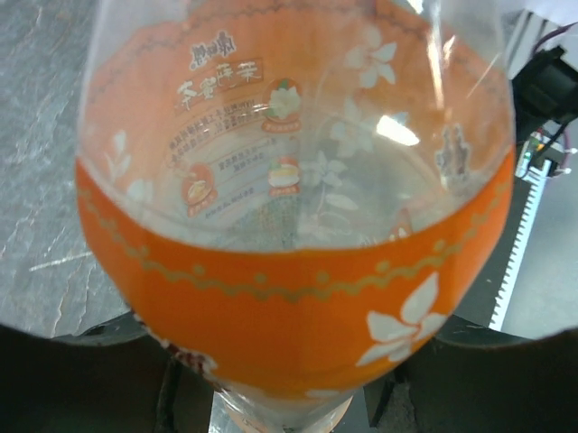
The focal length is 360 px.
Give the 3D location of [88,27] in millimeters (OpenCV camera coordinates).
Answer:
(-287, -265, 487)

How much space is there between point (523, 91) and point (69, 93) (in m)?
0.561

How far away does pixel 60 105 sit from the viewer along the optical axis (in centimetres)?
43.3

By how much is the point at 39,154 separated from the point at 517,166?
62.3 cm

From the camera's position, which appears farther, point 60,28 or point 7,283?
point 60,28

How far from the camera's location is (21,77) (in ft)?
1.445

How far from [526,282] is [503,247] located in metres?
0.049

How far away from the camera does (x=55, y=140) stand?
415mm

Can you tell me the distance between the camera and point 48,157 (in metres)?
0.405

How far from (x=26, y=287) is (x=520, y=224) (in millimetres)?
583

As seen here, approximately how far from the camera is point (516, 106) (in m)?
0.454

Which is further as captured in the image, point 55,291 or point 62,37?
point 62,37

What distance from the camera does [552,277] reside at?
0.443 meters

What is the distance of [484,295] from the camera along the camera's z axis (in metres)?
0.417

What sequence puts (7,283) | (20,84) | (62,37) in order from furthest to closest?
(62,37) > (20,84) > (7,283)

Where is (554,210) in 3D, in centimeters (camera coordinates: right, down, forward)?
(36.1, -1.0, 48.5)

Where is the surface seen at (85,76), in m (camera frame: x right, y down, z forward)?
(-0.272, -0.185, 0.456)

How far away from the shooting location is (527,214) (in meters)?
0.473

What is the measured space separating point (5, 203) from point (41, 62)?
20.1 centimetres

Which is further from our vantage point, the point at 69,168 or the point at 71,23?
the point at 71,23

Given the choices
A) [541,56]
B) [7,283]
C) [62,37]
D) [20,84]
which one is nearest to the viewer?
[7,283]

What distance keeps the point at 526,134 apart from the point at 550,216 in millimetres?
117

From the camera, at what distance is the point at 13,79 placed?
0.437 meters
